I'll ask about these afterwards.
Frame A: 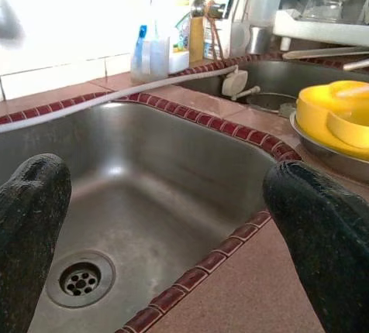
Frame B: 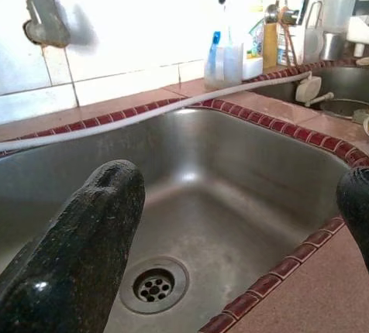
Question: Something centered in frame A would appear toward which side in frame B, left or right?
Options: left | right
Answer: right

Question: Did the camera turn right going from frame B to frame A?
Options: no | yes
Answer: yes

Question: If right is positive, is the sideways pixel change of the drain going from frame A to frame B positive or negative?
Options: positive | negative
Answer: positive

